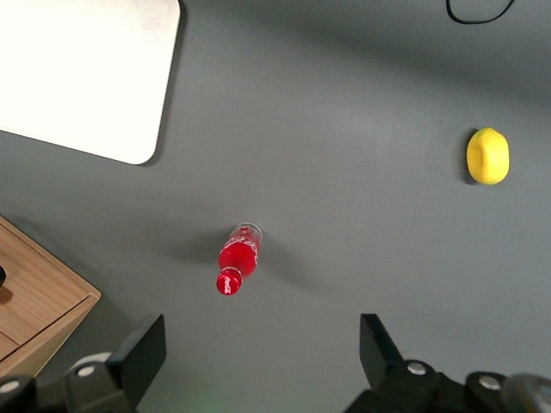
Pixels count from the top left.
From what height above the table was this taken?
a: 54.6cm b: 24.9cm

a

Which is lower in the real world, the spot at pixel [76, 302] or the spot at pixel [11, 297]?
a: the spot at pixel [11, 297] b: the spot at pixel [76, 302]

b

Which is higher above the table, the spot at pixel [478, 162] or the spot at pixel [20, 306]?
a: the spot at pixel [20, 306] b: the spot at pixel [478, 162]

a

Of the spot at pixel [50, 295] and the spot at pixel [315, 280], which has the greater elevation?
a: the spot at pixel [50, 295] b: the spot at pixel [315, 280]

a

